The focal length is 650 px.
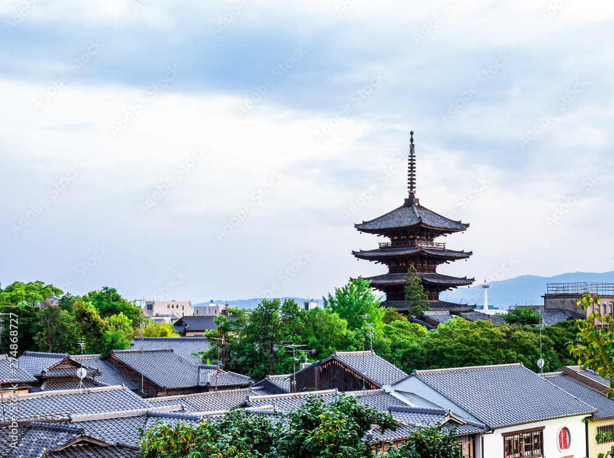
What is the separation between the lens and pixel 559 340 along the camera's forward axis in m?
42.1

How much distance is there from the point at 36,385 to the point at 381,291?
40367mm

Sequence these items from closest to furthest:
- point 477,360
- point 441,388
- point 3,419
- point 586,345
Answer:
point 586,345 < point 3,419 < point 441,388 < point 477,360

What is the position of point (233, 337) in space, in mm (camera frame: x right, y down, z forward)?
(-4604, 6801, 41062)

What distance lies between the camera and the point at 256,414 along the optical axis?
12.4 metres

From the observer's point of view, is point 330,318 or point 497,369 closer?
point 497,369

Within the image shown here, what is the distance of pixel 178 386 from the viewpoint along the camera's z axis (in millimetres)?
35844

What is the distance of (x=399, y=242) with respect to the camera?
225 ft

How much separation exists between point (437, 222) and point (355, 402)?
5861 centimetres

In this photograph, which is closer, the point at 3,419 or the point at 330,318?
the point at 3,419

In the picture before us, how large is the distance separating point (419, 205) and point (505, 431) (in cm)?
4657

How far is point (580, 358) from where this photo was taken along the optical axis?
891 centimetres

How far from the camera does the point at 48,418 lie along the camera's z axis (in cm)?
1777

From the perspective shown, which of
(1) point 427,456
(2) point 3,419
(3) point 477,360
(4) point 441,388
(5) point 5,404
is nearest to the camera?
(1) point 427,456

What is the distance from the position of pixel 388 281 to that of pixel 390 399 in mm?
39021

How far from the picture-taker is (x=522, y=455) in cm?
2545

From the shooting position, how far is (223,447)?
977 centimetres

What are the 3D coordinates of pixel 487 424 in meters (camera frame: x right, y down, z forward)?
(6.66, 7.22, 24.17)

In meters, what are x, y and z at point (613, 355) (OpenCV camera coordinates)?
(3.97, 1.64, 8.48)

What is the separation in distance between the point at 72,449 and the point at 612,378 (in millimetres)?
11433

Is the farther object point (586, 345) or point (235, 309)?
point (235, 309)

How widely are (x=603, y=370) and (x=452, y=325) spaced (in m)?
35.2

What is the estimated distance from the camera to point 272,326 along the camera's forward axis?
39219mm
